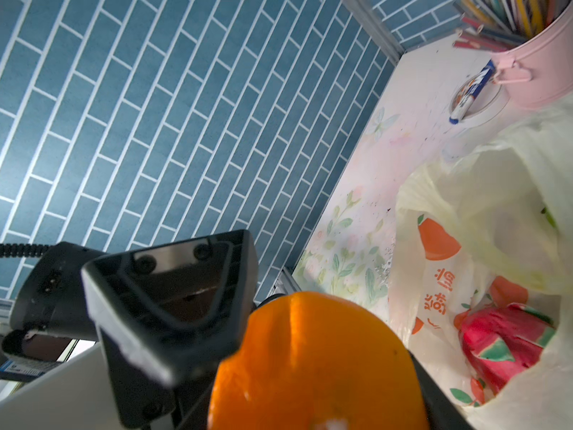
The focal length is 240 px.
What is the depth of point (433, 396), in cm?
6.1
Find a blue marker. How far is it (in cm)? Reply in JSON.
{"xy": [478, 82], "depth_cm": 41.4}
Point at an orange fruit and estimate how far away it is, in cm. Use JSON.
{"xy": [318, 369], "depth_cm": 6.1}
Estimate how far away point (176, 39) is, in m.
0.533
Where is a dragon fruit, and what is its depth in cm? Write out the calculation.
Position in the image: (505, 336)
Endpoints: (470, 363), (537, 311)
Size in the image = √((537 - 470)² + (363 - 311)²) = 85 px
Actual size ≈ 8.4 cm
Distance from the camera = focal length · actual size / size in the image = 240 · 8.4 / 85 = 23.7 cm
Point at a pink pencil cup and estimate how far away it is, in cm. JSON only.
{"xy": [545, 67], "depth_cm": 30.4}
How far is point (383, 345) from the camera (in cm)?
6.8
